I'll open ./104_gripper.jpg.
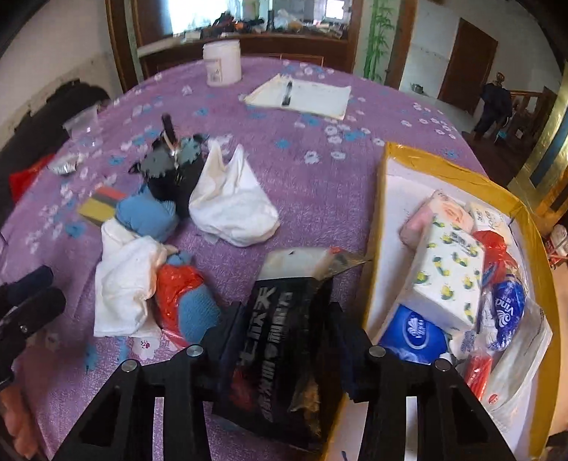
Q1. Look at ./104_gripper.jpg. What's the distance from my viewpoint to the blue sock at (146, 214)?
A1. around 14.4 centimeters

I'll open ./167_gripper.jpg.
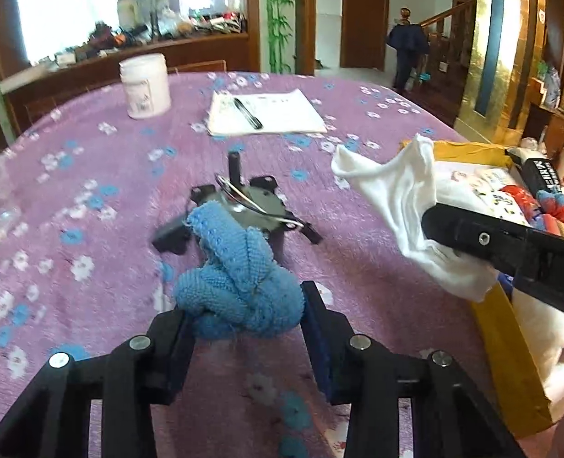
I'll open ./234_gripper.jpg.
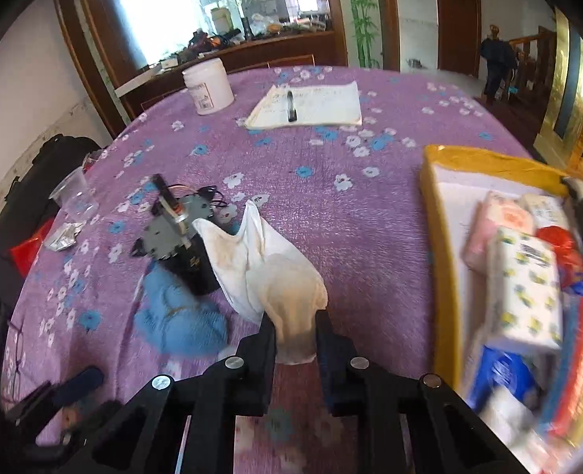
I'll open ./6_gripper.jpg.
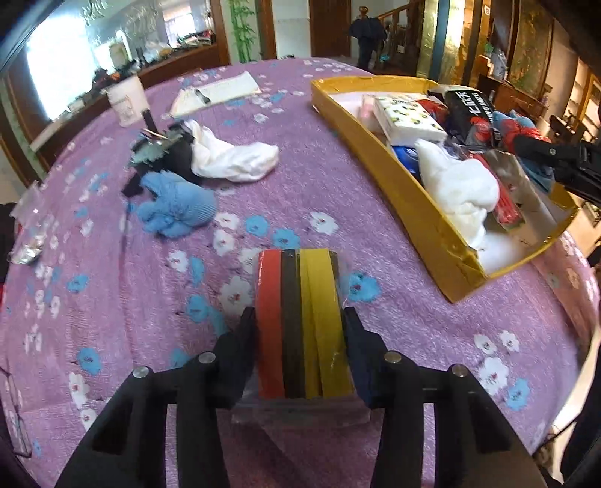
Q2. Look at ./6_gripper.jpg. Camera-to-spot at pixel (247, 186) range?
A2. around 19.2 centimeters

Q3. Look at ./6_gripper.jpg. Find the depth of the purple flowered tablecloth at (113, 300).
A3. around 13.8 centimeters

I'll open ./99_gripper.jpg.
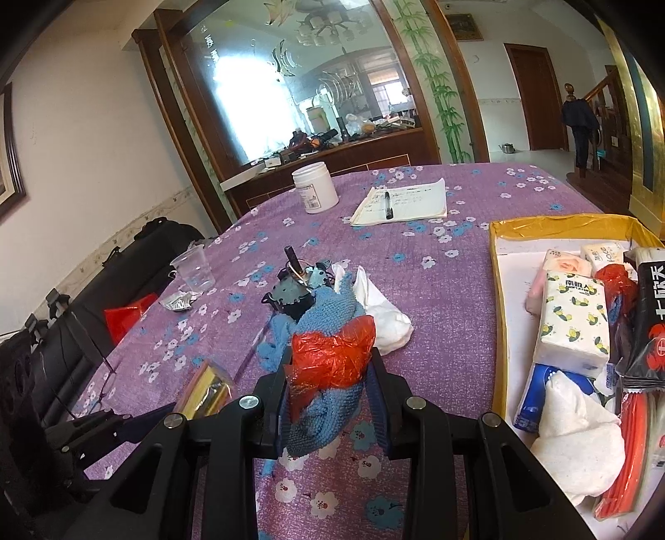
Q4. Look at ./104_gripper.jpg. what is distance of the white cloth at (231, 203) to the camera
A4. around 17.1 centimeters

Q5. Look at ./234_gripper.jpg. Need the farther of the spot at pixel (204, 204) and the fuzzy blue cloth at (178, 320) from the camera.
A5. the spot at pixel (204, 204)

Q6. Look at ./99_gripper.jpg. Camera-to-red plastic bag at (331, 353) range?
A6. around 9.6 centimeters

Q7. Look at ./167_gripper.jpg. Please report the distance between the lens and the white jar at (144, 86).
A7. around 39.1 centimeters

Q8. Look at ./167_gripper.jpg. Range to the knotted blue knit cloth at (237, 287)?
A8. around 9.7 centimeters

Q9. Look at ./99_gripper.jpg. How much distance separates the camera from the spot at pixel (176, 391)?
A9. around 24.4 centimeters

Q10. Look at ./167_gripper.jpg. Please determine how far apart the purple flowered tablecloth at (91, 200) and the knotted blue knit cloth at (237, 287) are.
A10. around 25.3 centimeters

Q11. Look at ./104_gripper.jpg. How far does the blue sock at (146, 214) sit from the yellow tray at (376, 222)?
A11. around 16.8 centimeters

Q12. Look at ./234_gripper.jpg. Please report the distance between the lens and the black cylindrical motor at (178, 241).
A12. around 14.0 centimeters

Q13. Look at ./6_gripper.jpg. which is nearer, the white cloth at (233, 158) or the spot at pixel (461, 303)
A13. the spot at pixel (461, 303)

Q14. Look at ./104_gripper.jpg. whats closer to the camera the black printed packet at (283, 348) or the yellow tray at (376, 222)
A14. the black printed packet

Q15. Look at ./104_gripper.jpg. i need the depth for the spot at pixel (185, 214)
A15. around 19.2 centimeters

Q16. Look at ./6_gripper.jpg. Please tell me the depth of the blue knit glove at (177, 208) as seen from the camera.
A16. around 14.1 centimeters

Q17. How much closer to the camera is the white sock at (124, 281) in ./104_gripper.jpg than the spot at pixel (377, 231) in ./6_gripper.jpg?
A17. 4.3 centimeters

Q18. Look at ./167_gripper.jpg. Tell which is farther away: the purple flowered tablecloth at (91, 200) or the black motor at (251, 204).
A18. the purple flowered tablecloth

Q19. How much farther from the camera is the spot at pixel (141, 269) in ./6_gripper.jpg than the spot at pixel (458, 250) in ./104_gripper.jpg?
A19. 3.2 centimeters

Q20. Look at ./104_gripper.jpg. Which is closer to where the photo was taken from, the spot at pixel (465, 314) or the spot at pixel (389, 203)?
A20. the spot at pixel (465, 314)

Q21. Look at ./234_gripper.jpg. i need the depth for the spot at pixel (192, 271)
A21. around 14.9 centimeters

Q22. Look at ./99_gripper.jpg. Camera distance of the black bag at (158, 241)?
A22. around 126.4 centimeters

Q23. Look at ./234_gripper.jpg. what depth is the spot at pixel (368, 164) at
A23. around 24.0 centimeters

